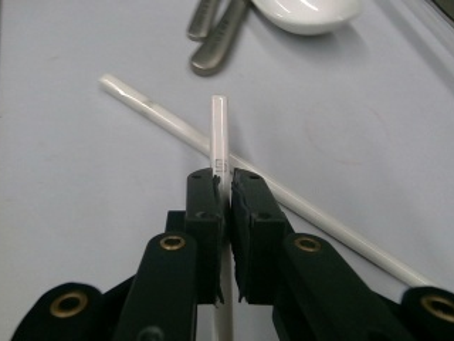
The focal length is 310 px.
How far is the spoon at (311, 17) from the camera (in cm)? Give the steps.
True size ≈ 4.4 cm
Opposite edges: (267, 17), (353, 17)
Apparent size = 353 - 267 = 86 px
Distance from the camera = focal length × true size / apparent size = 310 × 4.4 / 86 = 15.9 cm
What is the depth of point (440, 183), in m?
0.135
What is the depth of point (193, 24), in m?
0.181
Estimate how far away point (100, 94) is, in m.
0.161
